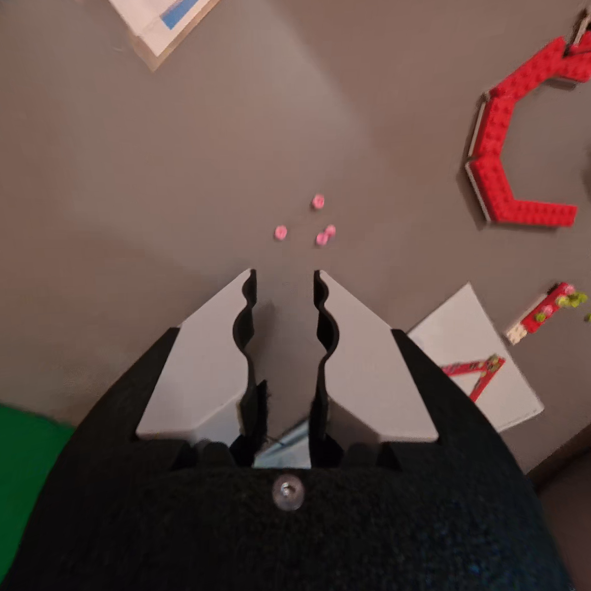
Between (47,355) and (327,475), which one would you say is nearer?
(327,475)

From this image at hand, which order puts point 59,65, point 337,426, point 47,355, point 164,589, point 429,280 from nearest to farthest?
point 164,589, point 337,426, point 59,65, point 47,355, point 429,280

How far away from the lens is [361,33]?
0.16m

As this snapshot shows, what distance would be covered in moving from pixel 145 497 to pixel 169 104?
18.0cm

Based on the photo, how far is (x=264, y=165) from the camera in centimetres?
17.1

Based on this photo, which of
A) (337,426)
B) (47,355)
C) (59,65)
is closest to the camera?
(337,426)

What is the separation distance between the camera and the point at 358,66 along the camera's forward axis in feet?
0.55

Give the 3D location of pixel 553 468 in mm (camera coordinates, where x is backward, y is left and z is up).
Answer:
(-324, -296, -199)

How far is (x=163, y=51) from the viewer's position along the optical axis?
0.471 ft

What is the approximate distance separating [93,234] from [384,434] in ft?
0.60

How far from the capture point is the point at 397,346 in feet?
0.29

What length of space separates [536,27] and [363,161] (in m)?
0.14

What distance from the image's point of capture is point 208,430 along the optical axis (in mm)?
63

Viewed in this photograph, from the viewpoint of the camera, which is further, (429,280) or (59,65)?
(429,280)

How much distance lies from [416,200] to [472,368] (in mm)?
165

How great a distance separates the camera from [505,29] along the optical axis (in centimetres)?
18.0

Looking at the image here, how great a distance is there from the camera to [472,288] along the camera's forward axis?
0.23 metres

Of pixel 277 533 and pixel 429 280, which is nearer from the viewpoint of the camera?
pixel 277 533

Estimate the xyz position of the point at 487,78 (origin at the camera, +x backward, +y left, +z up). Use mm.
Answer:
(-186, -123, 140)

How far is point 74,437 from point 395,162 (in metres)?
0.21

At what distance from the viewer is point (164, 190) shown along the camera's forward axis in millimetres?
162

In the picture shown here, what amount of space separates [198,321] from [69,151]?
0.13 meters

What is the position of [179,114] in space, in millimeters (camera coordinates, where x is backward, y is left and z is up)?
(-153, 65, 101)
